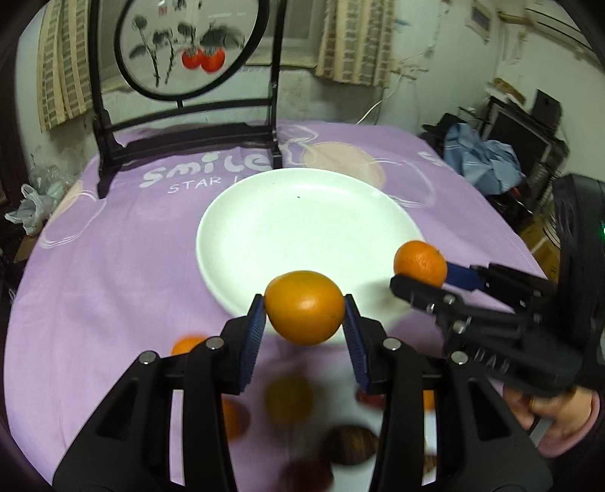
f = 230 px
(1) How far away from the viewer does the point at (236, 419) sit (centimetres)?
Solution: 12.7 centimetres.
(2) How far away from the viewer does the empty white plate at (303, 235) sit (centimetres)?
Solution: 28.1 centimetres.
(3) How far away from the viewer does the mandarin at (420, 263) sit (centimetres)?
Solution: 14.8 centimetres.
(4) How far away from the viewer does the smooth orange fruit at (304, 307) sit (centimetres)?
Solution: 10.1 centimetres.
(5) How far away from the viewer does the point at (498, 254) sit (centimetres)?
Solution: 29.1 centimetres.
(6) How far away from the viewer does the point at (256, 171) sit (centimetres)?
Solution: 36.9 centimetres.
